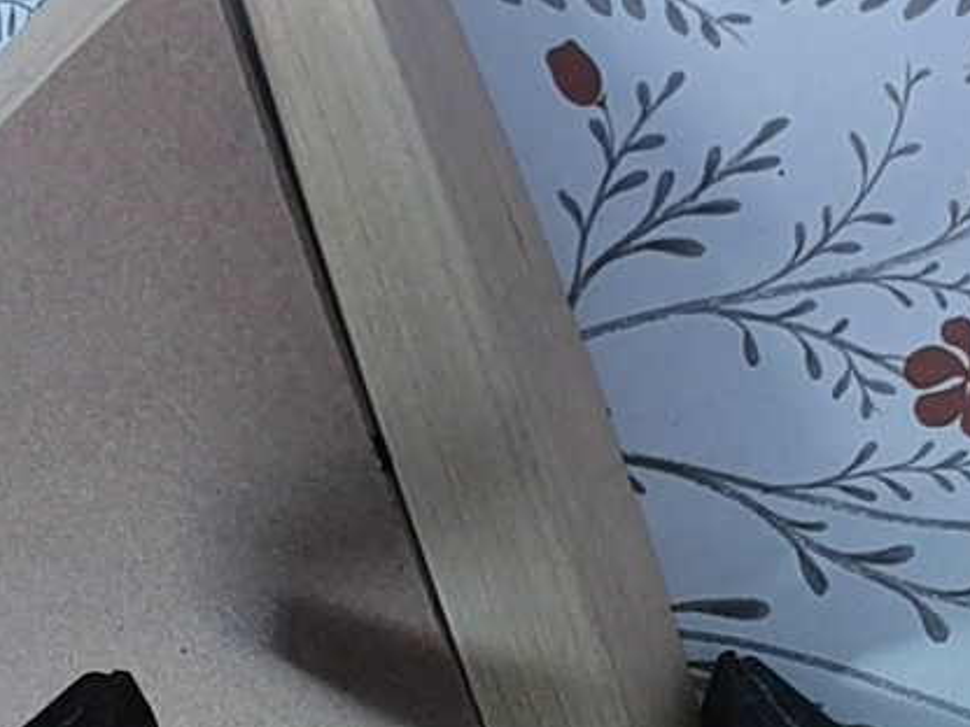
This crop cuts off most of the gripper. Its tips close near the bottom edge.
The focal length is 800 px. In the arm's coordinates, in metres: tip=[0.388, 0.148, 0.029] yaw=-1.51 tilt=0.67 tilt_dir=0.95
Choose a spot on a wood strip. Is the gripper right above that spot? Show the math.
Wood strip: at (451, 339)
Going straight down, the gripper lands at: (443, 696)
Offset right in the image ≈ 0.003 m
Offset up in the image ≈ 0.049 m
Image right, in the arm's axes = (cos(yaw), sin(yaw)) = (cos(-1.51), sin(-1.51)) = (0.061, -0.998)
Image up, in the arm's axes = (-sin(yaw), cos(yaw)) = (0.998, 0.061)
Move = offset right * image right + offset up * image up = 0.003 * (0.061, -0.998) + 0.049 * (0.998, 0.061) = (0.049, 0.000) m
Goal = tip + move = (0.388, 0.148) + (0.049, 0.000) = (0.437, 0.148) m
Length of the move = sqrt(0.049^2 + 0.000^2) = 0.049 m
Lined up (within 0.02 m)? 0.049 >= 0.02, so no
